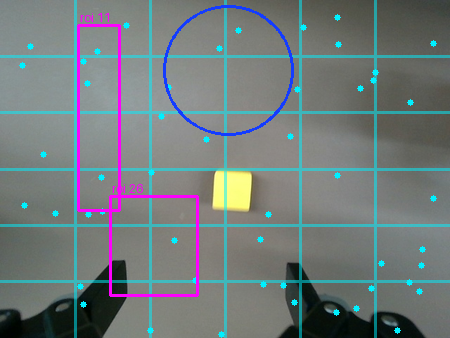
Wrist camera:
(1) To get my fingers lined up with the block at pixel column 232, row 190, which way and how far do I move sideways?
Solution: right 2.0 cm
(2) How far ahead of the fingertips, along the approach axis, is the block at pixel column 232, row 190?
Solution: approximately 20.4 cm
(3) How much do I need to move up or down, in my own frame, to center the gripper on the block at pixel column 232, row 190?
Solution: up 0.9 cm
